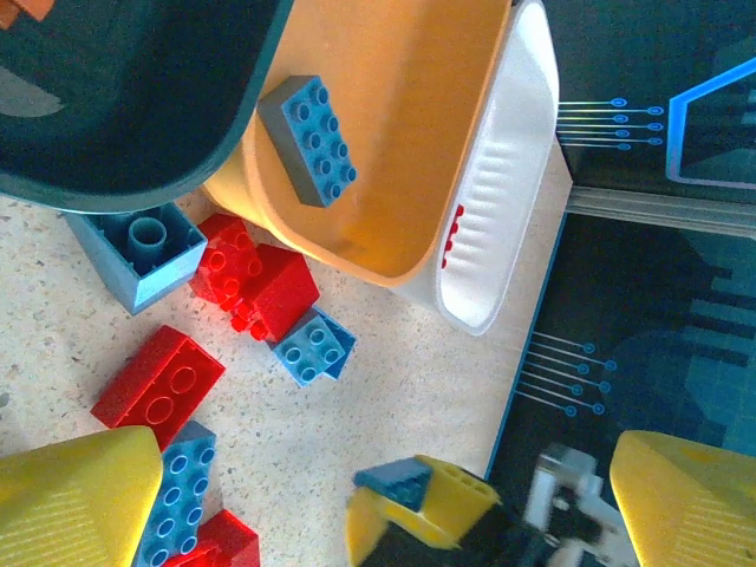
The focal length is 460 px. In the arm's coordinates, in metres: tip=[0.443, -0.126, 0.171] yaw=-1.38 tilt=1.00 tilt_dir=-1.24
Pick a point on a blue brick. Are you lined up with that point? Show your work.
Blue brick: pixel (307, 139)
Going straight down, the gripper lands at: (46, 293)
Gap right in the picture ~ 0.118 m
Gap up in the picture ~ 0.053 m
Picture right, in the arm's axes = (cos(yaw), sin(yaw)) = (cos(-1.38), sin(-1.38)) = (0.190, -0.982)
Picture up, in the arm's axes = (-sin(yaw), cos(yaw)) = (0.982, 0.190)
Move = gap right * picture right + gap up * picture up = 0.118 * (0.190, -0.982) + 0.053 * (0.982, 0.190) = (0.074, -0.106) m
New position = tip + move = (0.443, -0.126) + (0.074, -0.106) = (0.517, -0.232) m
Distance to move = sqrt(0.074**2 + (-0.106)**2) = 0.129 m
Lined up (within 0.02 m)? 0.129 >= 0.02, so no
